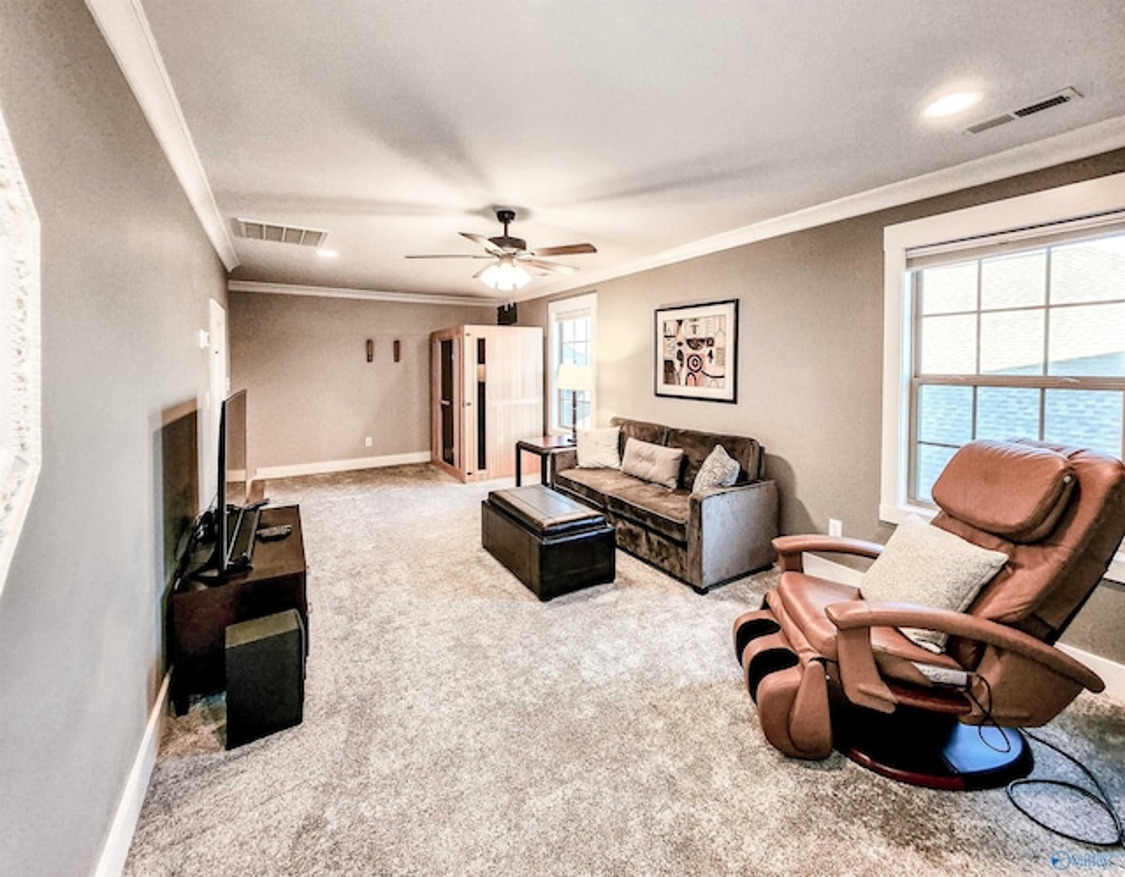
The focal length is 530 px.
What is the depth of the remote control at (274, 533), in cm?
274.8
